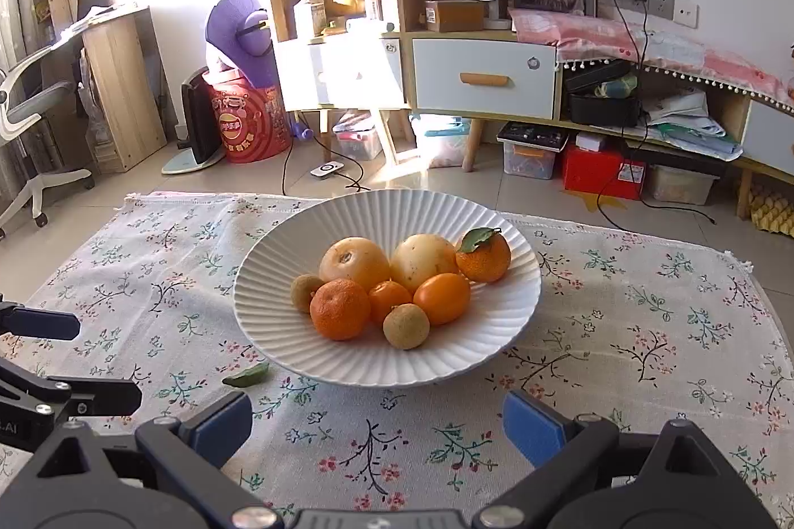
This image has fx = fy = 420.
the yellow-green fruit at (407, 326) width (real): 2.7 centimeters
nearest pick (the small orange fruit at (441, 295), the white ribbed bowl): The small orange fruit
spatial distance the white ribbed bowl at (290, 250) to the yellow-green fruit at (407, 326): 13.0 centimeters
